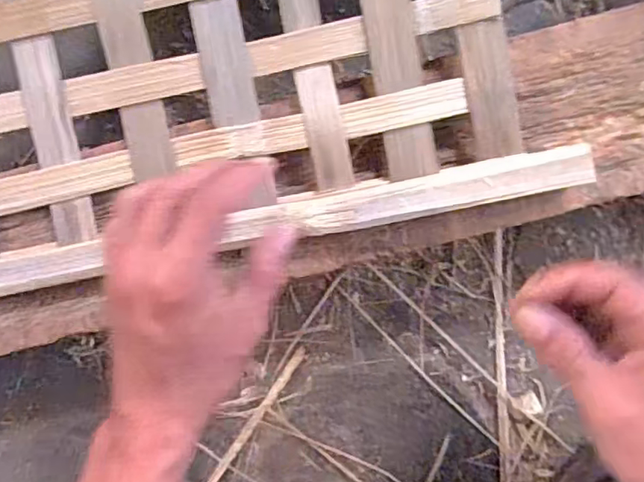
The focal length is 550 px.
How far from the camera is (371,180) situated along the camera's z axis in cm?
33.4

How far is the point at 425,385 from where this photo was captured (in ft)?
1.329

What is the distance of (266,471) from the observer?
0.406 m

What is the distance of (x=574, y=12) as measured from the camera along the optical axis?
0.379 meters

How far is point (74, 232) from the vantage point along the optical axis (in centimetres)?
32.9

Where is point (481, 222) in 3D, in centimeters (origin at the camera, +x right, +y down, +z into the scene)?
(9.5, -1.3, 34.8)

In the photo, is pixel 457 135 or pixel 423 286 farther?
pixel 423 286

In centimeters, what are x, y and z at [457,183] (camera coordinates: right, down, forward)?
(7.7, -3.5, 32.7)

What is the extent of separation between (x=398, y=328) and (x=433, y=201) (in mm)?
112

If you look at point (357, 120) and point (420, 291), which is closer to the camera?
point (357, 120)

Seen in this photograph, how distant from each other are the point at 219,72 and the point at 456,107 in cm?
14.1

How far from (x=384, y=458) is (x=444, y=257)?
14.5cm

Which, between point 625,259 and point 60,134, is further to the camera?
point 625,259

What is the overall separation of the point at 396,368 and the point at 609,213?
0.180 metres

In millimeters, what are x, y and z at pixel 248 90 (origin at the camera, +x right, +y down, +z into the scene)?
(-44, -90, 319)

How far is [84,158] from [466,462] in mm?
327

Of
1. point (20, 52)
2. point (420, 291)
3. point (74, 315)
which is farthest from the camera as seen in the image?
point (420, 291)

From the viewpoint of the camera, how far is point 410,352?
0.404 m

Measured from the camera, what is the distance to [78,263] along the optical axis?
13.06 inches

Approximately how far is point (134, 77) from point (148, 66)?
0.010m

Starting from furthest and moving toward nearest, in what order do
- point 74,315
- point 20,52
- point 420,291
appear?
point 420,291 → point 74,315 → point 20,52

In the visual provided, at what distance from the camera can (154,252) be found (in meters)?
0.245

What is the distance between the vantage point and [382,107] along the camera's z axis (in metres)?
0.325
